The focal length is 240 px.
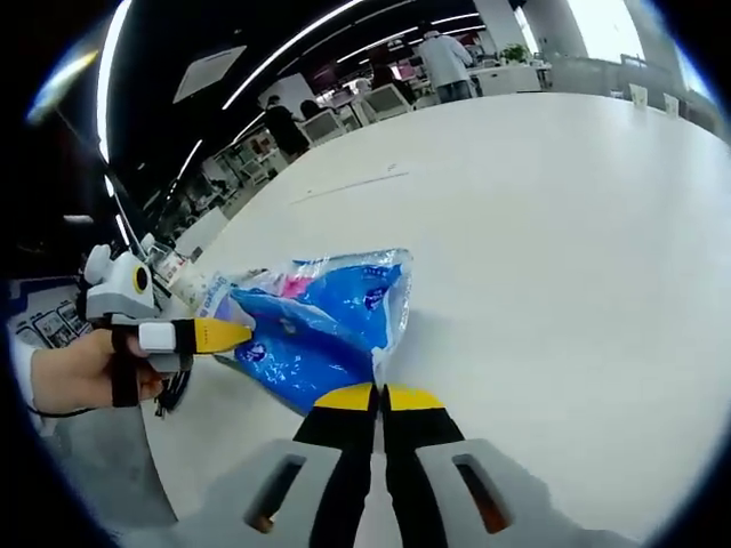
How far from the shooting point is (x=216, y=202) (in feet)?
14.422

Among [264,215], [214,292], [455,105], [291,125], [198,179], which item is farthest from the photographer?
[198,179]

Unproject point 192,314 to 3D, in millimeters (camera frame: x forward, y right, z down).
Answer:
(367, -362, 72)

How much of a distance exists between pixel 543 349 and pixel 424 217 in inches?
6.81

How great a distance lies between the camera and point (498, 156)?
0.265 meters

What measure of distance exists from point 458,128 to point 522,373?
478 millimetres

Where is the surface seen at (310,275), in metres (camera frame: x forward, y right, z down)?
(0.170, -0.048, -0.002)

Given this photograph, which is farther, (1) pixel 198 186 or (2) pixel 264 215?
(1) pixel 198 186

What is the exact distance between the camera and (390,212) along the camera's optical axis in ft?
0.898

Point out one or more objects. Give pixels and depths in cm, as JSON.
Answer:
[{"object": "big white worktop", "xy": [548, 217], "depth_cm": 16.5}]

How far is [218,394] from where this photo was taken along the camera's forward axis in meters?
0.192

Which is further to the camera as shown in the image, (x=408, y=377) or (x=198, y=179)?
(x=198, y=179)

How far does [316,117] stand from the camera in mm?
2277

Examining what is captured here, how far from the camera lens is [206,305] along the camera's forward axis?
311mm

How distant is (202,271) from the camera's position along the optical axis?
20.53 inches

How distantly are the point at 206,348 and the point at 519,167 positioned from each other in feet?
1.177

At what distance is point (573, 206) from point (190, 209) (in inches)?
237.83

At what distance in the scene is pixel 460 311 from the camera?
0.151m
